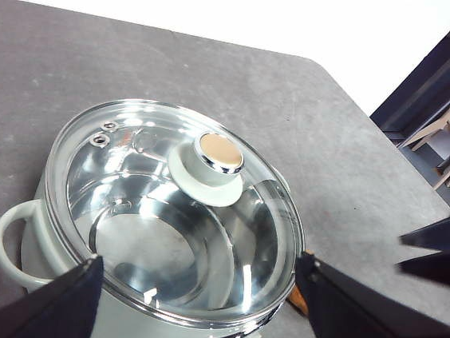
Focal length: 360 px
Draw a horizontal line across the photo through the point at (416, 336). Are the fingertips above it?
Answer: yep
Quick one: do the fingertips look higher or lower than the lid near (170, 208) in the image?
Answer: lower
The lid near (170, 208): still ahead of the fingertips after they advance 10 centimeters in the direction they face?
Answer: yep
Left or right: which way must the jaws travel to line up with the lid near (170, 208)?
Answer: left
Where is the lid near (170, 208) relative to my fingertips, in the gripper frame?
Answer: 3.7 centimeters to the left, 10.1 centimeters down and 29.3 centimeters forward
